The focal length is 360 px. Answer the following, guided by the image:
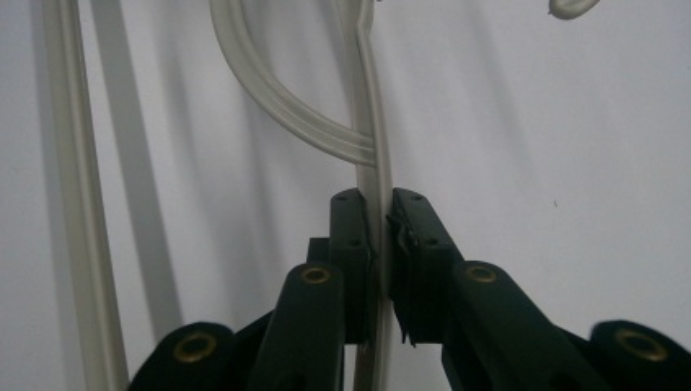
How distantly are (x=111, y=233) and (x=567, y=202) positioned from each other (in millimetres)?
235

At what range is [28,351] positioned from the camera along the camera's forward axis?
0.395 feet

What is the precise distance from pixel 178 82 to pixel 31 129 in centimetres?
5.5

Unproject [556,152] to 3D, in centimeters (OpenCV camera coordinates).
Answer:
(12.9, -2.6, 21.5)

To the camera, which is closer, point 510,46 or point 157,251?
point 157,251

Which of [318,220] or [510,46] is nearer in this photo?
[318,220]

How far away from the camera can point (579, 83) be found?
23.4 cm

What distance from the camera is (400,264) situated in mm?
85

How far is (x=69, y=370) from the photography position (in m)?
0.120

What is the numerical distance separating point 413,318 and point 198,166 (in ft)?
0.368

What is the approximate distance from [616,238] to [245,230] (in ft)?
0.721

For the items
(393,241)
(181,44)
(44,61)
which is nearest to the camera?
(393,241)

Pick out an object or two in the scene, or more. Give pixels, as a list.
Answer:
- hanger (277, 98)

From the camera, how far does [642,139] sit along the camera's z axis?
242 mm

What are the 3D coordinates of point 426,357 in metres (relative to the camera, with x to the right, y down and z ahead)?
(0.038, 0.075, 0.164)

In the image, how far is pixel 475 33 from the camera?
0.214 meters

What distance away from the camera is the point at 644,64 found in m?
0.260

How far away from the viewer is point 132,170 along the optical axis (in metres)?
0.142
